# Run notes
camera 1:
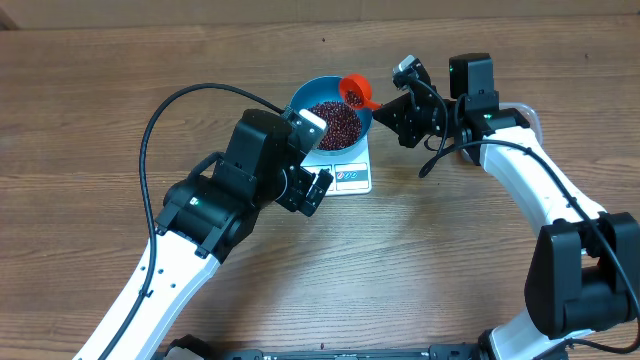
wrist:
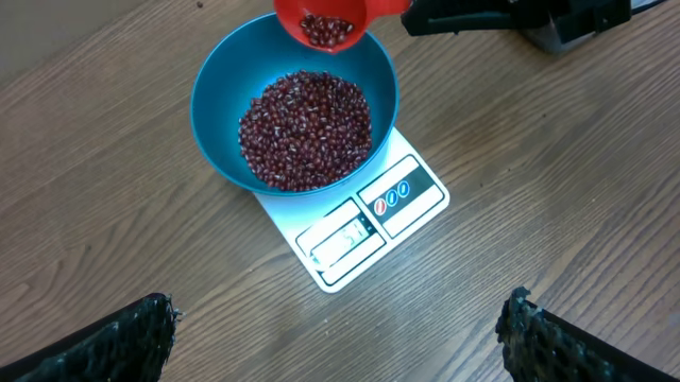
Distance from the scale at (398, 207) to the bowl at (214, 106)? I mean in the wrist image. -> About 19.2 cm
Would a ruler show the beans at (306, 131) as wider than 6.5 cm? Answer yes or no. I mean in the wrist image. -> Yes
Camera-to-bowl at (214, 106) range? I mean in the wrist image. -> About 30.3 cm
